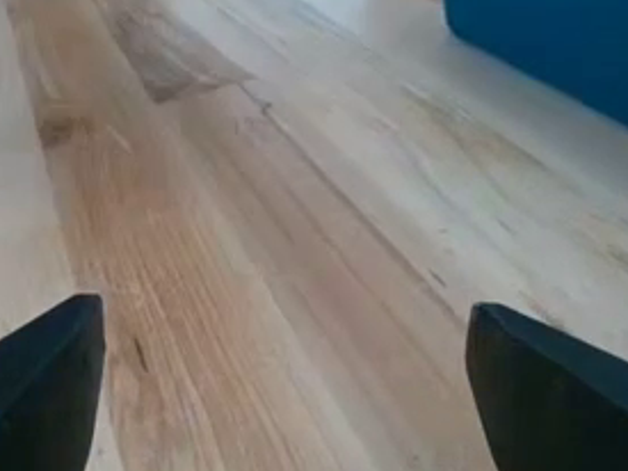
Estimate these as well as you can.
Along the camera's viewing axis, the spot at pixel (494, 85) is 257 mm out.
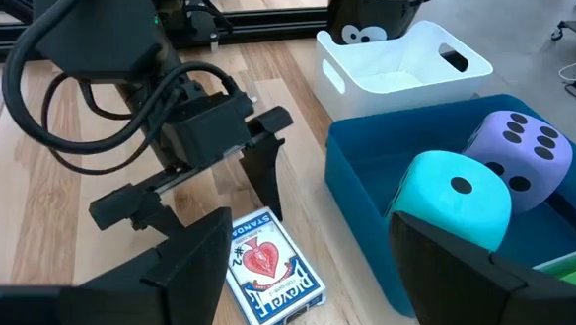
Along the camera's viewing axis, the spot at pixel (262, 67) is 496 mm out.
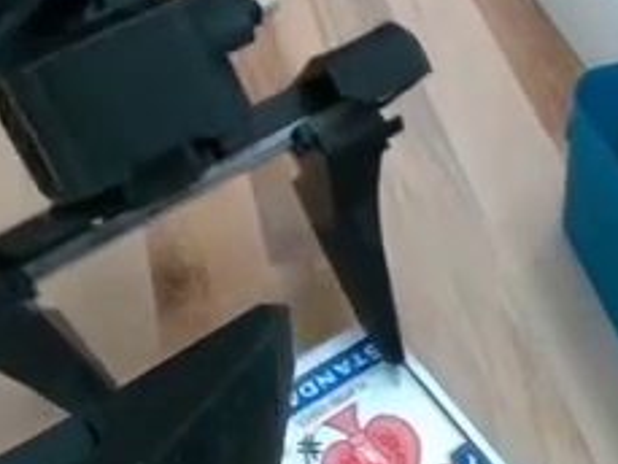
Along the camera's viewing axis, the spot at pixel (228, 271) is 341 mm out.
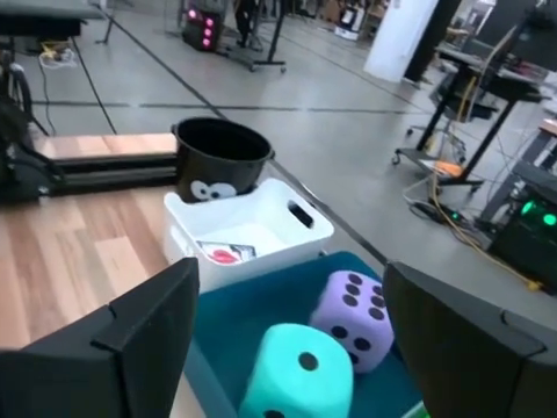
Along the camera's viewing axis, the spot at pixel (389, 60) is 5978 mm out.
